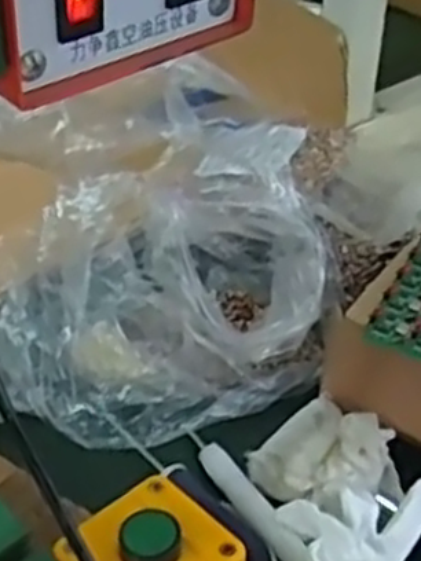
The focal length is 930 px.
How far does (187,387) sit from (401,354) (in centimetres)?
12.9

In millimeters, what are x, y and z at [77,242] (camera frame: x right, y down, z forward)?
(-76, -22, 543)

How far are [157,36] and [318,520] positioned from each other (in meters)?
0.277

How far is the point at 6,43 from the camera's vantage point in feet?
0.733

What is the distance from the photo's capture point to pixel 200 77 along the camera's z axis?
2.457ft

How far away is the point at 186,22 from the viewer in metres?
0.267

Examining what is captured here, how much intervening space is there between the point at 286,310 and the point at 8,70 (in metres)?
0.374

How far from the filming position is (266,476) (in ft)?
1.703

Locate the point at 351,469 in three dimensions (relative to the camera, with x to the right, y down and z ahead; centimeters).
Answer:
(7.8, 10.4, 51.4)

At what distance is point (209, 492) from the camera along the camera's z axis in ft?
1.746

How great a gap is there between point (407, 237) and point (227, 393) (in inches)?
6.34

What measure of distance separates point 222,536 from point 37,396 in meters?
0.143

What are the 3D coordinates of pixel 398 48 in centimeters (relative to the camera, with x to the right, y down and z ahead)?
(20.8, -25.7, 101.5)

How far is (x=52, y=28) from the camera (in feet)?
0.772

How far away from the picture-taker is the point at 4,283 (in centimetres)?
53.8

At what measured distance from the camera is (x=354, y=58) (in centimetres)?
79.1

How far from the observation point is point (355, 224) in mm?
635

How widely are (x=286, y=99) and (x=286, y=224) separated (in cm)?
32.8
